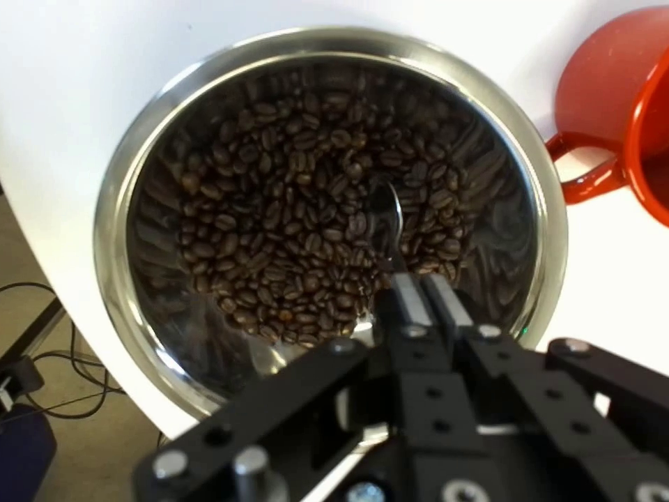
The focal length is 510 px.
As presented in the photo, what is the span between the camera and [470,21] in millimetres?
259

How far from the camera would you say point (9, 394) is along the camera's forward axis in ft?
0.996

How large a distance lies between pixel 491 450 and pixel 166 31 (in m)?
0.247

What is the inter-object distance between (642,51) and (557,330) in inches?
7.36

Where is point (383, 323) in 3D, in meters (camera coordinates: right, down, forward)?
(0.014, 0.021, 0.150)

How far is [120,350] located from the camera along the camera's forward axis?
335 millimetres

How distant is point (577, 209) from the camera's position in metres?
0.303

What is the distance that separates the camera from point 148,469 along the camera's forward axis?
0.080m

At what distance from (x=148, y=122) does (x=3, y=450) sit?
1.416m

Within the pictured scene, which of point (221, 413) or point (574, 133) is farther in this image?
point (574, 133)

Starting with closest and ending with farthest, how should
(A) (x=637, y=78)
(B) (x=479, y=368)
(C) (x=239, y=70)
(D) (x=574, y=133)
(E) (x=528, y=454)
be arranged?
(E) (x=528, y=454) → (B) (x=479, y=368) → (C) (x=239, y=70) → (A) (x=637, y=78) → (D) (x=574, y=133)

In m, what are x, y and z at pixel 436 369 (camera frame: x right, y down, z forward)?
(0.022, 0.025, 0.108)

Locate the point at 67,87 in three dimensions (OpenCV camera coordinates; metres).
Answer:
(-0.140, -0.086, 0.265)

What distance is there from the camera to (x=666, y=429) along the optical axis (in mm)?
105

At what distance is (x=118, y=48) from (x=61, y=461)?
1602 mm

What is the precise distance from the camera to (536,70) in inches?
10.60

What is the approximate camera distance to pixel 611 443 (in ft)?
0.283

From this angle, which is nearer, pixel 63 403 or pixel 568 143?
pixel 568 143

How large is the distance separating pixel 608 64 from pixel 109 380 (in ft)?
4.755

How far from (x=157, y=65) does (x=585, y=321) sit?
301 mm

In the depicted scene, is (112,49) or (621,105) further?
(112,49)

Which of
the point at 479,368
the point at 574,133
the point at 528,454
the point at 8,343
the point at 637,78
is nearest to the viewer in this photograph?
the point at 528,454

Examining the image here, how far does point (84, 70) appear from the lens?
0.860 feet
